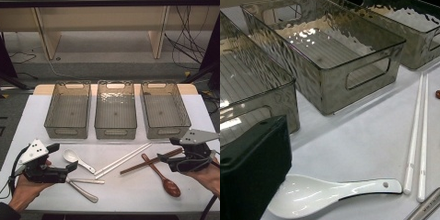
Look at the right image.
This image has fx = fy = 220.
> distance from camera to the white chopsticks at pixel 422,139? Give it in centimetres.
Roughly 26.8 centimetres.
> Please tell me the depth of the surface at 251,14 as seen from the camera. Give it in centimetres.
I'd estimate 37.8 centimetres.
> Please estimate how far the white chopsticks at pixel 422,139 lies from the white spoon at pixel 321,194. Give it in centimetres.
14.7 centimetres
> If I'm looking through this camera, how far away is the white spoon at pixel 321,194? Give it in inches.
8.4 inches or so.
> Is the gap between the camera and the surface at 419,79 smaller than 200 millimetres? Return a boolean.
false
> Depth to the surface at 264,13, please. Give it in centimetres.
Close to 43.7 centimetres.
